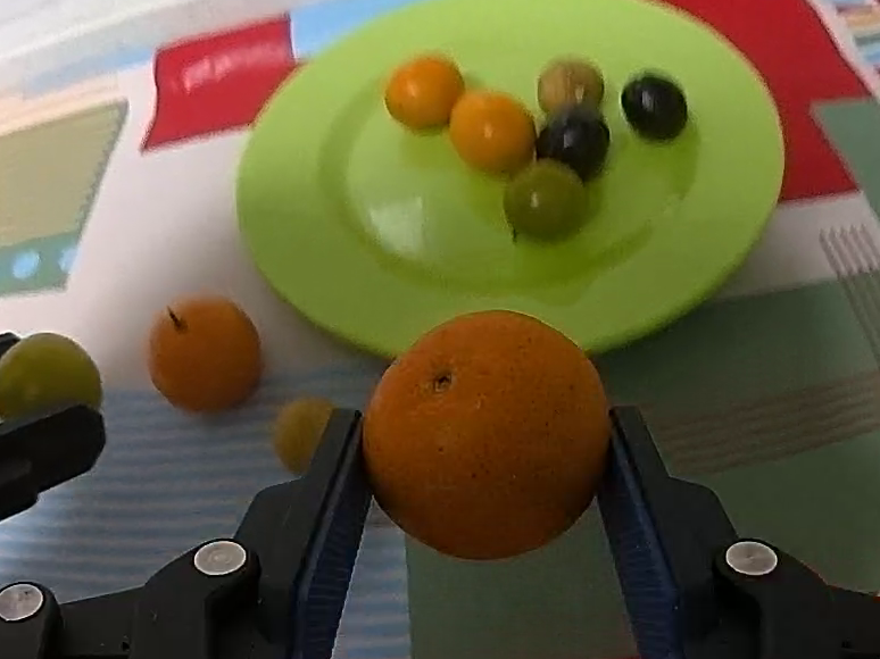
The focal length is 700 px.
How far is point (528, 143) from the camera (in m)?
0.262
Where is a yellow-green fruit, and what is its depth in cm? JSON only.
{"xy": [47, 370], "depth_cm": 13.0}
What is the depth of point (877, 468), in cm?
18.1
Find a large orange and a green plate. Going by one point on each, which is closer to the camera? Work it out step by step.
Large orange: at (488, 427), depth ≈ 9.7 cm
Green plate: at (368, 222), depth ≈ 26.9 cm
Compare the depths: 9.7 < 26.9
Closer: large orange
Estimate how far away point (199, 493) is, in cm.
20.6
